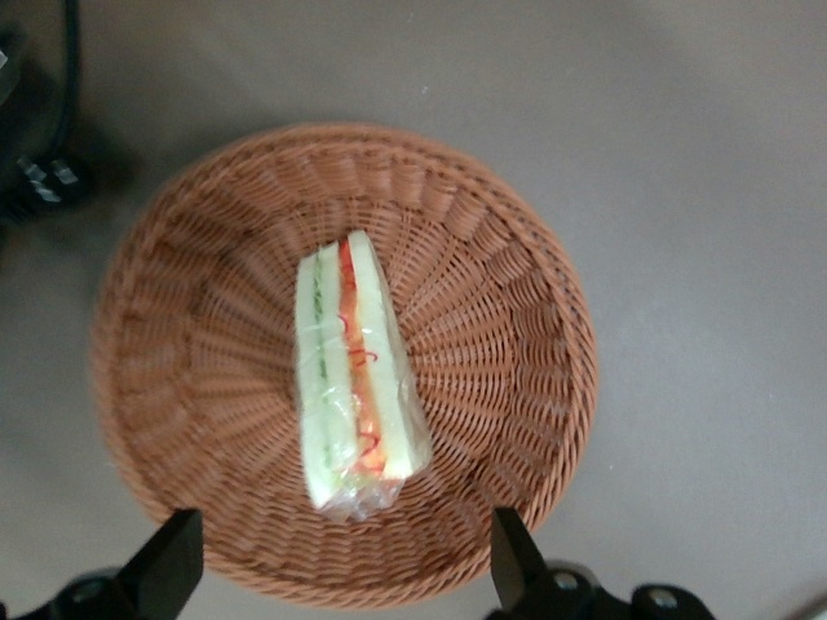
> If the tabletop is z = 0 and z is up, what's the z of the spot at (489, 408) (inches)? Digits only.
0.6
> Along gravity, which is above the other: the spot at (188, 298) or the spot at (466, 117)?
spot at (188, 298)
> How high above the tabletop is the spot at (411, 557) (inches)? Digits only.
1.5
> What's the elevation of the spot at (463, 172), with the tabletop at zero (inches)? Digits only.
1.9
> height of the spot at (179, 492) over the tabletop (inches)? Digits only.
2.1
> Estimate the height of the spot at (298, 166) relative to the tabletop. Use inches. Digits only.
1.8
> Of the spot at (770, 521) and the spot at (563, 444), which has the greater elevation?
spot at (563, 444)
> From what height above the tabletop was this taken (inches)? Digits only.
12.9
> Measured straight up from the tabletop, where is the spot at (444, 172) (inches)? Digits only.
1.8
